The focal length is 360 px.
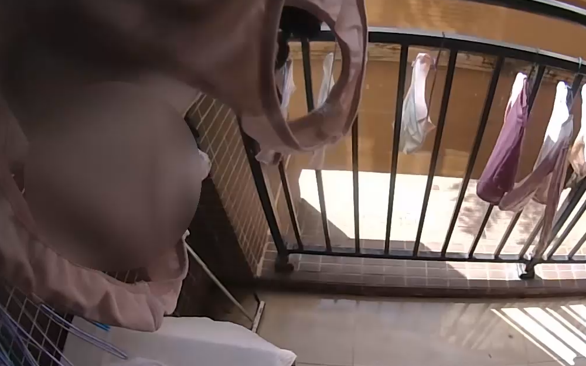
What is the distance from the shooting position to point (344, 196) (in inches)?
105.31

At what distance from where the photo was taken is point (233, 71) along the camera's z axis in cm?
17.0

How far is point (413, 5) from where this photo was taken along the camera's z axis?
12.282 ft

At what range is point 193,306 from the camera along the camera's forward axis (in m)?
1.500

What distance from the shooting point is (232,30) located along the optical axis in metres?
0.156

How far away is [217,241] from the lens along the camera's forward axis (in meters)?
1.536

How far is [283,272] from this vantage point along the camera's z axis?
165.8 centimetres

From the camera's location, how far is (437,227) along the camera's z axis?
1.699 metres
